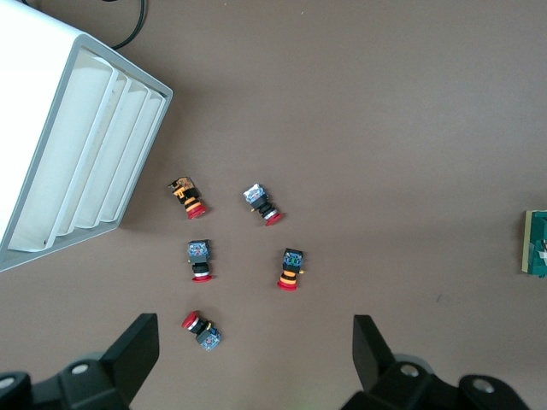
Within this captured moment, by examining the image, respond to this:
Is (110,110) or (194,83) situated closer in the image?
(110,110)

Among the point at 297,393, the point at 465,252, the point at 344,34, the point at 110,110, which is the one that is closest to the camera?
the point at 110,110

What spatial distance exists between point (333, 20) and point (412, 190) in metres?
0.34

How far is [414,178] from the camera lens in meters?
0.62

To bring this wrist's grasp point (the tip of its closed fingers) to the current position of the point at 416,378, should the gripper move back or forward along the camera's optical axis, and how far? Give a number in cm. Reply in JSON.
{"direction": "back", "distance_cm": 6.3}

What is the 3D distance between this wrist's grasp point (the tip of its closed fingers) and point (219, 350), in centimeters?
57.1

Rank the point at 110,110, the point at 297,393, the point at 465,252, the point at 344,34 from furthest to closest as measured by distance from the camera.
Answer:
the point at 297,393
the point at 465,252
the point at 344,34
the point at 110,110

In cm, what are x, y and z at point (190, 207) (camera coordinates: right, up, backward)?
(-15.8, 0.1, -60.9)

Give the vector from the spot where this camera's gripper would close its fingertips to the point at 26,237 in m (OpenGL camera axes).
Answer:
(-0.294, 0.027, -0.237)

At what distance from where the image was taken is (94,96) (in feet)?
1.31

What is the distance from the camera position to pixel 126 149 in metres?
0.55

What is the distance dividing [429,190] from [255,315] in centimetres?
41.7

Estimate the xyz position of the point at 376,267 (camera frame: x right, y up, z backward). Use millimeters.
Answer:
(196, -115, -647)

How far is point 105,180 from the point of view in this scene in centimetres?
53.0

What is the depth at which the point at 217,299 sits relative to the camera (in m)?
0.66

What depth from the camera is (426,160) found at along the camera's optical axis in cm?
61.9

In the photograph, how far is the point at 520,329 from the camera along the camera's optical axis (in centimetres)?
65.9

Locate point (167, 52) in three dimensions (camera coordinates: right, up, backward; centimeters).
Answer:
(-19.8, 28.6, -60.1)

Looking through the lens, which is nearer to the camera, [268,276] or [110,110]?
[110,110]

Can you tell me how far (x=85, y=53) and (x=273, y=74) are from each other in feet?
1.07

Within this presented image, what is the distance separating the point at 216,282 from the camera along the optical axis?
0.66 m

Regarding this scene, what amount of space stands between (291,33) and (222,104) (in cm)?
17.7

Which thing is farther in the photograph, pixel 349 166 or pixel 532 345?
pixel 532 345

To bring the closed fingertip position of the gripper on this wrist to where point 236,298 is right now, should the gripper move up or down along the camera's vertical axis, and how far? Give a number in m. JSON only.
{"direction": "down", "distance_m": 0.117}

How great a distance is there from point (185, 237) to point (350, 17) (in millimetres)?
508

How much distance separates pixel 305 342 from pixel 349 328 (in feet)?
0.30

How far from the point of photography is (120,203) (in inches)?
24.21
